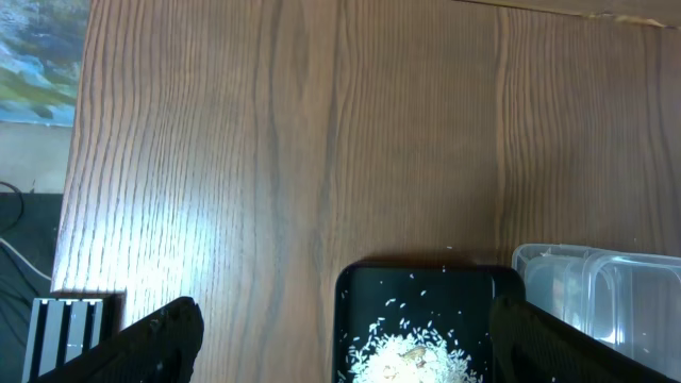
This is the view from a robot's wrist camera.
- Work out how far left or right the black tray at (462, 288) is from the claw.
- Right by 12.8 cm.
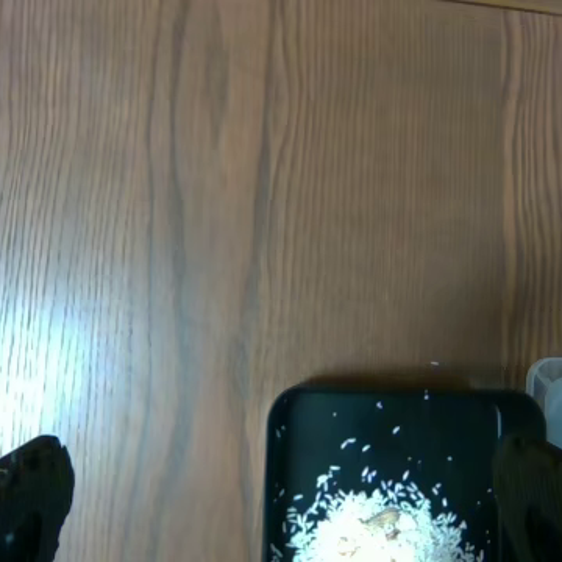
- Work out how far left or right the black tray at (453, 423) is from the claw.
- Right by 12.8 cm.
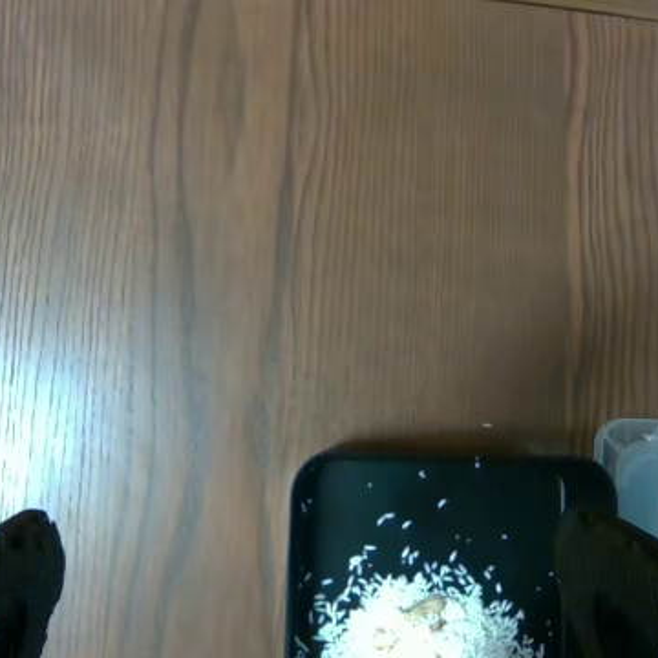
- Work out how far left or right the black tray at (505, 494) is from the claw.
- Right by 12.6 cm.
